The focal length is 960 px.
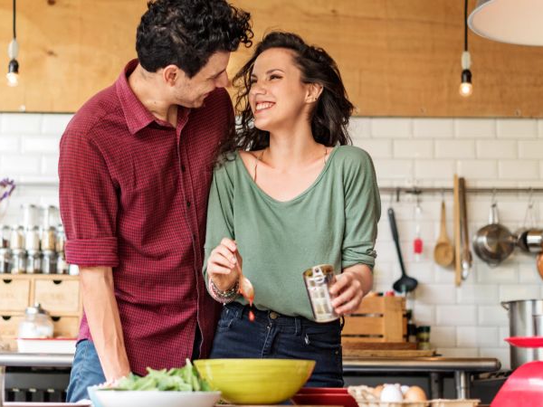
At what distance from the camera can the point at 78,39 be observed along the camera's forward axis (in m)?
5.51

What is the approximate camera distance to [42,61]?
18.0 ft

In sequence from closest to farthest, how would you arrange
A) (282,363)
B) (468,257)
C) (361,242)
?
(282,363)
(361,242)
(468,257)

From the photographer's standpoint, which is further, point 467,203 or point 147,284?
point 467,203

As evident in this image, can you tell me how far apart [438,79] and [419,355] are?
1.77 meters

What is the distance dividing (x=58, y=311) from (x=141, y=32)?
8.85 ft

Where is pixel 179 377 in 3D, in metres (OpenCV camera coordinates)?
(-0.16, 0.30, 1.64)

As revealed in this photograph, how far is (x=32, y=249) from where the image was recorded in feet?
16.5

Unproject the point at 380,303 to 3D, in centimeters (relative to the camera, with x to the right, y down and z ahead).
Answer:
(55, 50, 485)

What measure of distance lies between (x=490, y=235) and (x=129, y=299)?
10.8 ft

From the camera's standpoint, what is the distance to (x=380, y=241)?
5.45 m

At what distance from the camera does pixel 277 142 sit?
2.70 m

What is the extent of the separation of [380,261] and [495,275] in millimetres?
652

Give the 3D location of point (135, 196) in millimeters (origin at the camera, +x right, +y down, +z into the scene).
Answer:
(-359, -18, 2514)

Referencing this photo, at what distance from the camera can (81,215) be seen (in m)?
2.42

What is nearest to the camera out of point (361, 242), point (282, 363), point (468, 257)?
point (282, 363)

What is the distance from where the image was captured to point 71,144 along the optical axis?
2462 millimetres

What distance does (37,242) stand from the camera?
5052 millimetres

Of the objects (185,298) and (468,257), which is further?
(468,257)

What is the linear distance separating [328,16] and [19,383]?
2.71m

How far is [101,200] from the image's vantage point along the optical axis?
2477mm

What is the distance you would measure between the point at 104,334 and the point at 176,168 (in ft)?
1.62

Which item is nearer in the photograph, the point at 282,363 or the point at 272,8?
the point at 282,363
